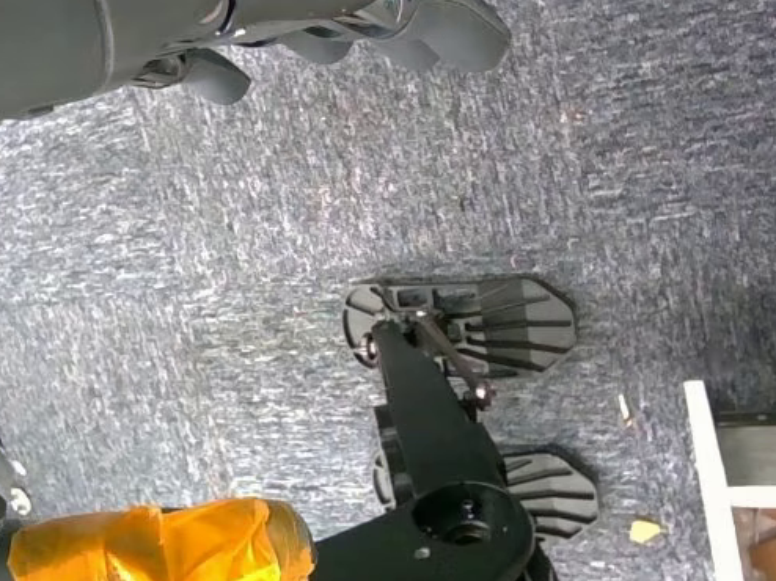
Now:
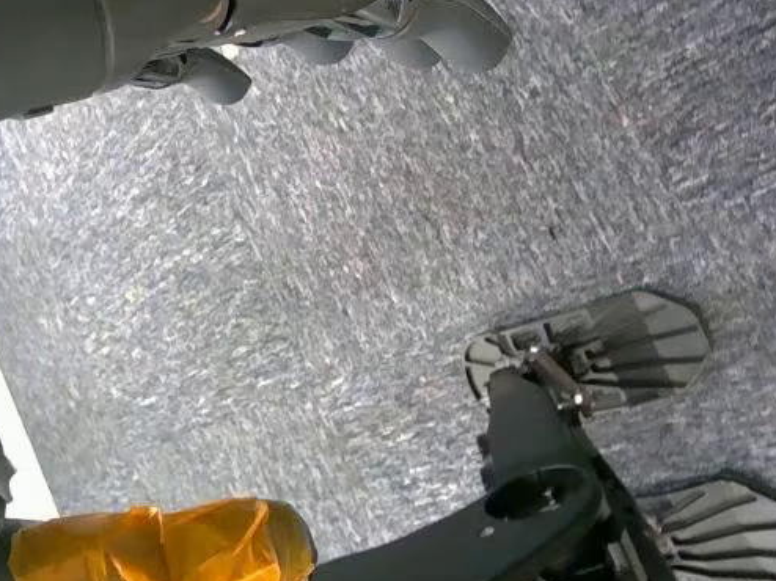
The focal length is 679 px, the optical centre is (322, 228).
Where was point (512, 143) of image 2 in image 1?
[448, 107]
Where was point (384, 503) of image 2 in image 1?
[227, 414]
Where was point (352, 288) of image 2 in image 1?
[244, 205]
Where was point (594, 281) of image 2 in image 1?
[488, 259]
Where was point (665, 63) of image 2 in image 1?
[617, 74]
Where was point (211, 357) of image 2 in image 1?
[69, 237]
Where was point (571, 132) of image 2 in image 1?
[509, 113]
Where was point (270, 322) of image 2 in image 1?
[146, 218]
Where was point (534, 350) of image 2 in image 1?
[420, 314]
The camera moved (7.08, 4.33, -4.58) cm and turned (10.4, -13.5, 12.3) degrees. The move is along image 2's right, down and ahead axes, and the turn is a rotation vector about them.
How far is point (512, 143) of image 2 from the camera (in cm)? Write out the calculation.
Same point in image 1: (448, 107)
Lens distortion: small
Corrected for the turn = (448, 107) rotated by (-10.4, 13.5, -12.3) degrees = (601, 184)
Disparity in x = 601 - 512 = 89 px
Pixels from centre = 601 - 322 = 279 px
Depth = (focal length × move right - pixels from centre × move ahead) / disparity = (679 × 7.08 - 279 × (-4.58)) / 89 = (4807.32 - (-1277.82)) / 89 = 6085.14 / 89 = 68.4 cm
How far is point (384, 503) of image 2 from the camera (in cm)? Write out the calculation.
Same point in image 1: (227, 414)
Lens distortion: small
Corrected for the turn = (227, 414) rotated by (-10.4, 13.5, -12.3) degrees = (445, 555)
Disparity in x = 445 - 384 = 61 px
Pixels from centre = 445 - 322 = 123 px
Depth = (focal length × move right - pixels from centre × move ahead) / disparity = (679 × 7.08 - 123 × (-4.58)) / 61 = (4807.32 - (-563.34)) / 61 = 5370.66 / 61 = 88.0 cm
